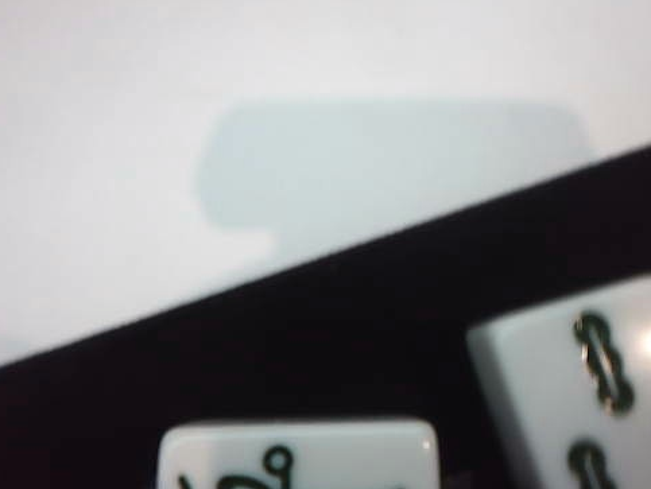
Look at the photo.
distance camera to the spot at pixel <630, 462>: 99 mm
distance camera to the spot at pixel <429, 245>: 128 mm
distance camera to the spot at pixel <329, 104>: 136 mm
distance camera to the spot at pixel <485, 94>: 136 mm
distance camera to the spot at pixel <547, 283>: 125 mm
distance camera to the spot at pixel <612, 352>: 102 mm
